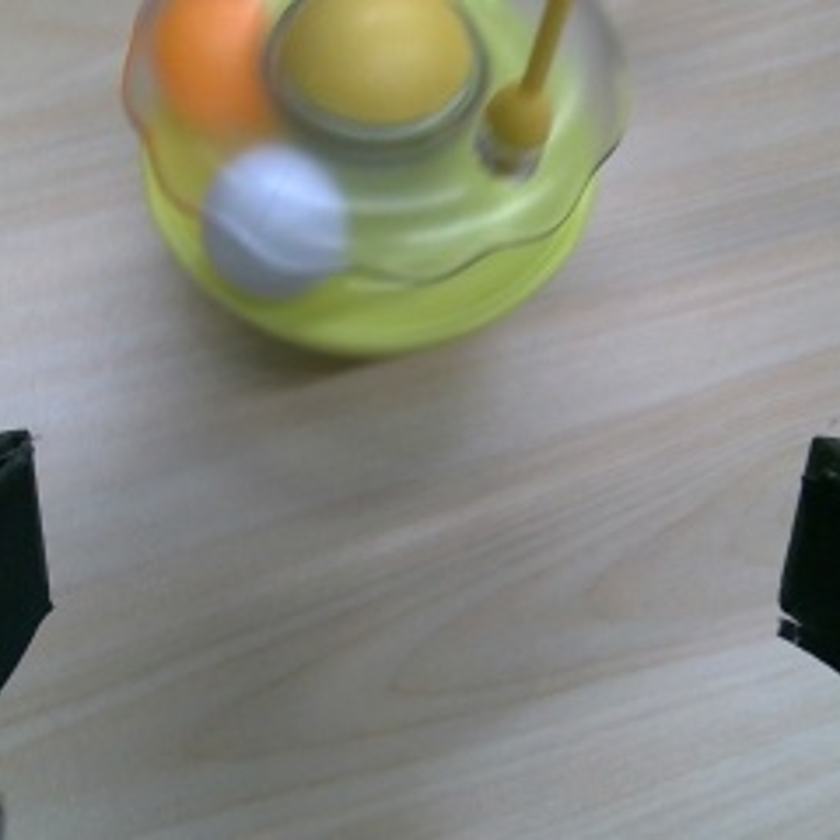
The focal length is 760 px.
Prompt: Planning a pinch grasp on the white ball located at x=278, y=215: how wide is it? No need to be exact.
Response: Approximately 2 cm.

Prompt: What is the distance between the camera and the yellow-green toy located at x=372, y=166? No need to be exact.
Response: Approximately 12 cm.

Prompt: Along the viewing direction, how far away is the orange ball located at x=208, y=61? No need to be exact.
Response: Approximately 12 cm.

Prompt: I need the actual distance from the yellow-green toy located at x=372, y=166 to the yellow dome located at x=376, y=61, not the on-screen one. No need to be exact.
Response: Approximately 2 cm.

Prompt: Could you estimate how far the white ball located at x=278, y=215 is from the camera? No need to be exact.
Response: Approximately 12 cm.

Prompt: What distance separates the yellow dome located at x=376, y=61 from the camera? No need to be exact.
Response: Approximately 12 cm.

